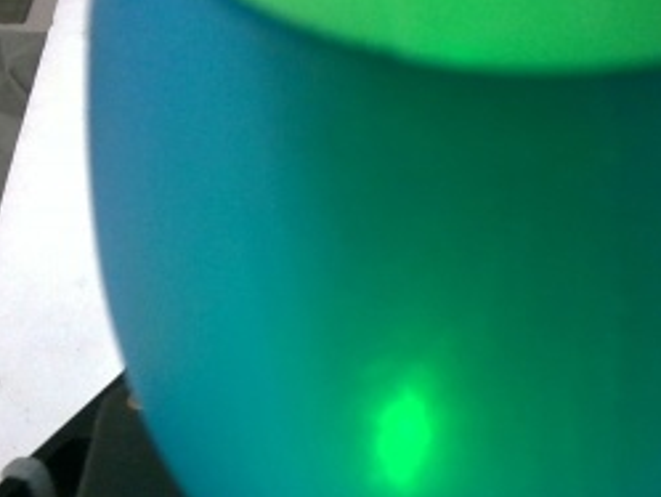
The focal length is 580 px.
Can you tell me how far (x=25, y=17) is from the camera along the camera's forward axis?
1.329 metres

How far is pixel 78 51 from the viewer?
27.3 centimetres

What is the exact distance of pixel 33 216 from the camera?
0.241 metres

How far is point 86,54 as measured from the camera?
0.272 m

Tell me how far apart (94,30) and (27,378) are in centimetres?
15.3

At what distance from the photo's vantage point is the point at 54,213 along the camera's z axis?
0.785 ft

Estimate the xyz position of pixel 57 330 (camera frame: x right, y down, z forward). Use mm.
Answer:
(-96, 29, 219)

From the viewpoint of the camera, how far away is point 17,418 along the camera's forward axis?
208 millimetres

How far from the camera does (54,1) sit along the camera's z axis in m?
1.335

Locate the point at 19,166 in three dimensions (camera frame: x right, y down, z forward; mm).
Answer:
(-124, -33, 252)

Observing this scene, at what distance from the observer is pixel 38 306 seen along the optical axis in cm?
22.4

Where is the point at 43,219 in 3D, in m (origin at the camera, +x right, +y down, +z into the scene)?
(-0.109, -0.011, 0.240)

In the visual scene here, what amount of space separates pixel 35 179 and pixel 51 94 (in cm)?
4.2

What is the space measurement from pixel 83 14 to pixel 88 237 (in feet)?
0.382

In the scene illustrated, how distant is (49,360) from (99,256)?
40 millimetres

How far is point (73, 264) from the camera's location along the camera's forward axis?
0.749 feet
